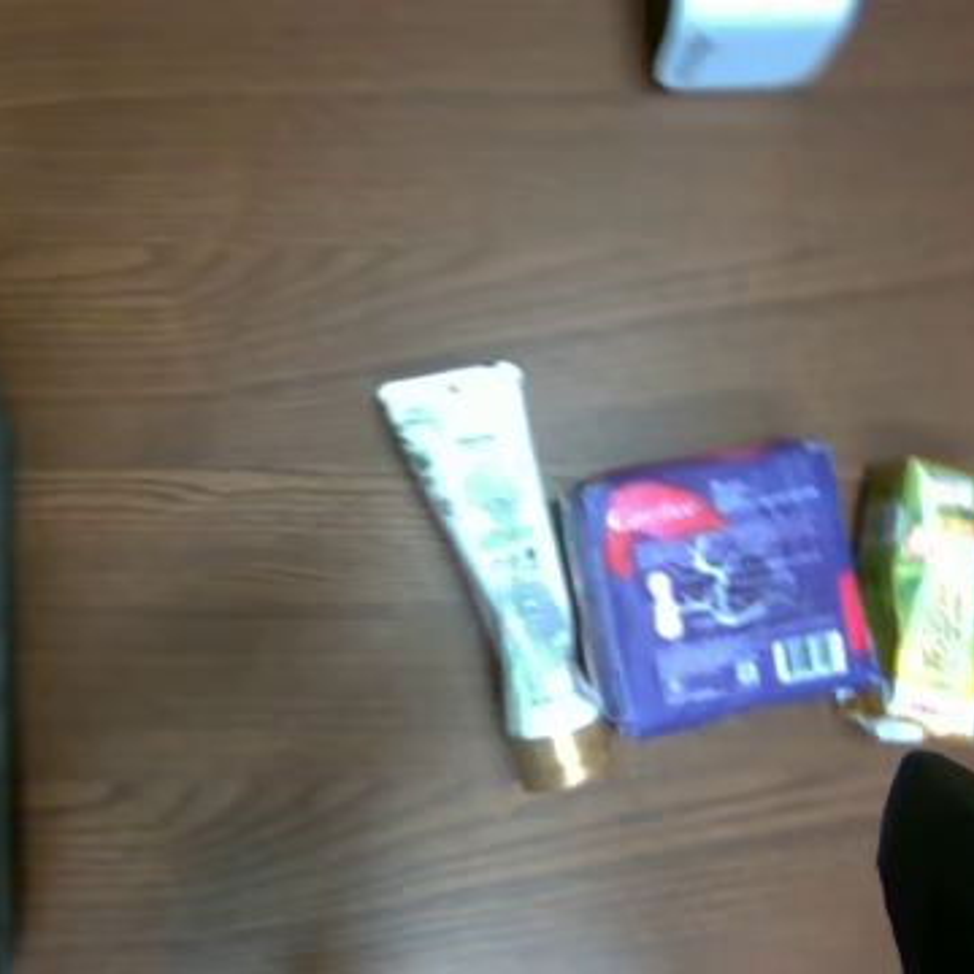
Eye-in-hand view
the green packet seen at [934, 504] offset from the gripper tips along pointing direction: 31.0 cm
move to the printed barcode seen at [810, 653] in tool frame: 18.8 cm right; 17.6 cm down; 26.2 cm forward
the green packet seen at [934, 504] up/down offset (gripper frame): 12.2 cm down
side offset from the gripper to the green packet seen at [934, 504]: 25.8 cm right
